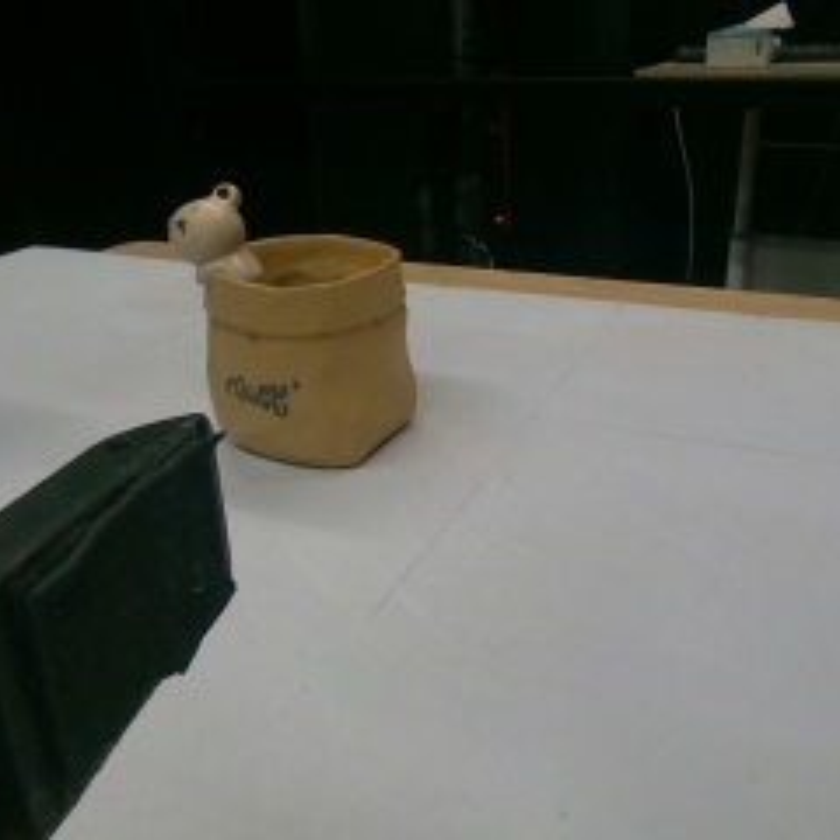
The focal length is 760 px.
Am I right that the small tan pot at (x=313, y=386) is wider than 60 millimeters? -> yes
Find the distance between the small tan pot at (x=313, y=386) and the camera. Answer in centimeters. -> Around 28.6 centimeters.
